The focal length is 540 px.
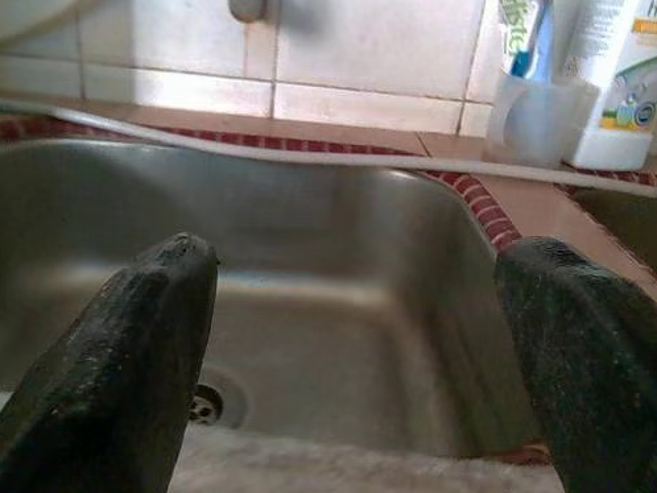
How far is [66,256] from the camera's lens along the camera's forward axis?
1.589ft

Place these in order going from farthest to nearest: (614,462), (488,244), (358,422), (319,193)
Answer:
1. (319,193)
2. (358,422)
3. (488,244)
4. (614,462)

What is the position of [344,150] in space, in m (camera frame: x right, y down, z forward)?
(0.015, -0.086, 0.472)

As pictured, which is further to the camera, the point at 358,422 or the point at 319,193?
the point at 319,193

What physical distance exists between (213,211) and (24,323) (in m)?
0.18

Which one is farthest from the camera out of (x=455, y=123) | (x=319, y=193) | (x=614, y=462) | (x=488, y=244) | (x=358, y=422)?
(x=455, y=123)

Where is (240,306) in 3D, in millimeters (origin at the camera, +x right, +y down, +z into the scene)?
(-82, 56, 501)

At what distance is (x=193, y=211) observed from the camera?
48.3cm

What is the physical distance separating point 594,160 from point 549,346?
46.0 centimetres

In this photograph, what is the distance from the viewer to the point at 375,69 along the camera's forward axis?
1.701ft

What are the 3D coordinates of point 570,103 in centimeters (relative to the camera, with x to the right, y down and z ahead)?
(19.8, -11.7, 43.5)

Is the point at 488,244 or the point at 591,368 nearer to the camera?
the point at 591,368

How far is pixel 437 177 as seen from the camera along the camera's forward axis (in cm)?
45.3

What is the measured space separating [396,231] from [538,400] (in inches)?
15.45

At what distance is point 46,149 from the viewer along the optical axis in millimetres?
445

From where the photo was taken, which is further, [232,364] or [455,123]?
[455,123]

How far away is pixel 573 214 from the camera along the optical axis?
0.40 metres

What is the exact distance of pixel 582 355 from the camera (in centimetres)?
7.4

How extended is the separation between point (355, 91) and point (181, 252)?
468 millimetres

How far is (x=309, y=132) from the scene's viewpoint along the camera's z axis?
1.655 ft

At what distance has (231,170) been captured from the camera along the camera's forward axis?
0.47 meters

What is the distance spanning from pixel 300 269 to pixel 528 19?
0.29 metres

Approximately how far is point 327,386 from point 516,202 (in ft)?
0.68
